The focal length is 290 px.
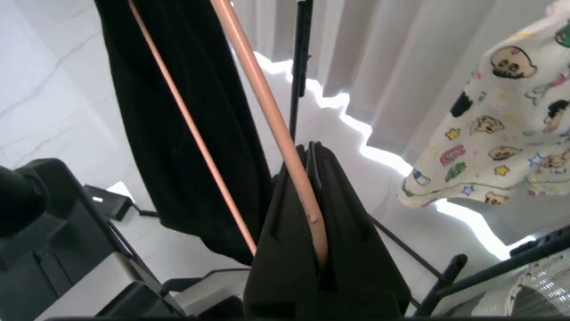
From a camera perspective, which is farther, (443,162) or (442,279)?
(442,279)

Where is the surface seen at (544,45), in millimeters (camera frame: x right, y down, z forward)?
(274, -120, 297)

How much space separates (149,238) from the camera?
1097 millimetres

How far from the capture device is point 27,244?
0.368 metres

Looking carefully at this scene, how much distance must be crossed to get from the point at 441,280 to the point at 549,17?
0.988m

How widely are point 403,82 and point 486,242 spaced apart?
0.688 meters

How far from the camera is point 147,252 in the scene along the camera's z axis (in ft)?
3.501

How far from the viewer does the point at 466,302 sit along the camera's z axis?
793mm

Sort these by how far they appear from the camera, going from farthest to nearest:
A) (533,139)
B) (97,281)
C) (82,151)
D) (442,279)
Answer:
(82,151), (442,279), (533,139), (97,281)

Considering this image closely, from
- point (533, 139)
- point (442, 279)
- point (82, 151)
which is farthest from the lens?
point (82, 151)

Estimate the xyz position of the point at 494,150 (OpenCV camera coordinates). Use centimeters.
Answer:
(35.6, -1.7, 47.9)

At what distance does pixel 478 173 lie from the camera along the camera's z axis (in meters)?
0.530

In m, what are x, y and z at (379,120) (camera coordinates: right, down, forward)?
(0.411, -0.169, 1.229)

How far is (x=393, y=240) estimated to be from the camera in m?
1.123

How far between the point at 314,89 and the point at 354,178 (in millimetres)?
507

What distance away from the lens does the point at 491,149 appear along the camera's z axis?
47.7 centimetres

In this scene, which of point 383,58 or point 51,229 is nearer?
point 51,229

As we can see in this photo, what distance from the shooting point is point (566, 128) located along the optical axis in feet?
1.313

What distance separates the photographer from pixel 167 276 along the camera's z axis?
3.371 ft

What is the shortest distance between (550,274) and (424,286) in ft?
1.386

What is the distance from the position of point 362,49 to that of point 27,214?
3.713 ft

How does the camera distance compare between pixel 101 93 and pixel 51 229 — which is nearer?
pixel 51 229

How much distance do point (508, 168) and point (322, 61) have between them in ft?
3.086
